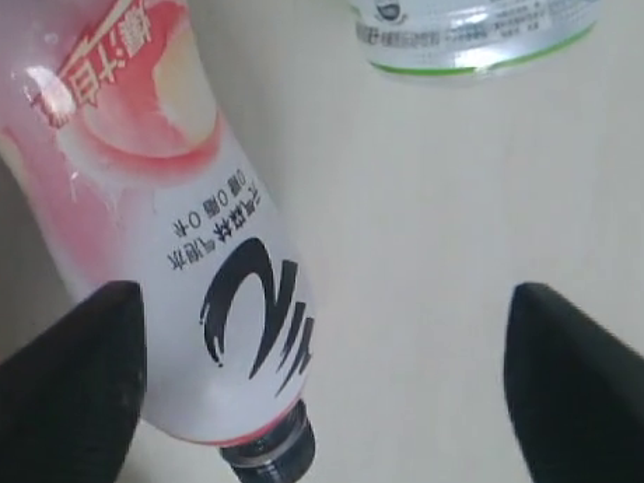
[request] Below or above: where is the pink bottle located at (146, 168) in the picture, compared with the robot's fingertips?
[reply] In the picture, the pink bottle located at (146, 168) is above the robot's fingertips.
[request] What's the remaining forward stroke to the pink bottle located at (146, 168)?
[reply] About 53 millimeters along the axis.
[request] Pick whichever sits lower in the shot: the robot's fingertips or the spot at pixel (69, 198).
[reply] In the shot, the robot's fingertips appear lower than the spot at pixel (69, 198).
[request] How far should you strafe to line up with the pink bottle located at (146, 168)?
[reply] It's 44 millimeters to the left.
